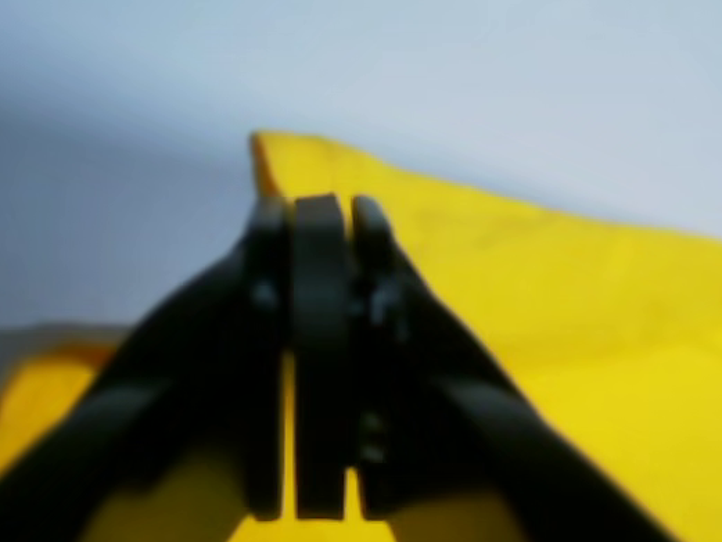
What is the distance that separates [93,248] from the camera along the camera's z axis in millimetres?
223

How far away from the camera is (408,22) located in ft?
1.005

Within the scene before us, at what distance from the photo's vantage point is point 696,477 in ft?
0.966

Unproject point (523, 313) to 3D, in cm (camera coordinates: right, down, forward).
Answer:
(5.9, 1.6, 28.1)

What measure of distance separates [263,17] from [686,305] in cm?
20.3

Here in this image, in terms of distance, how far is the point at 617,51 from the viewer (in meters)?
0.356

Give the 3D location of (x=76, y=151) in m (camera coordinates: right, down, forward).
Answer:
(-0.089, -0.037, 0.229)

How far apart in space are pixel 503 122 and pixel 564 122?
3.2 cm

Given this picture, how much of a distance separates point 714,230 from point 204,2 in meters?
0.244

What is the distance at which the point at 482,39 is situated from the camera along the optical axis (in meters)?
0.321

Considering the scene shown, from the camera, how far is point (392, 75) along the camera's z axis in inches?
11.65

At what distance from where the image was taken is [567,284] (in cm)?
29.4

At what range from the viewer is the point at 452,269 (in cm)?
27.5

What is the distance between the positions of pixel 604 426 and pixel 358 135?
141 millimetres

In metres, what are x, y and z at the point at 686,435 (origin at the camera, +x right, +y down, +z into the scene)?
(0.124, 0.063, 0.298)

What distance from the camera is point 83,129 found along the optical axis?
23.2 cm

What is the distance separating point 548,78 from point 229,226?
0.166 m
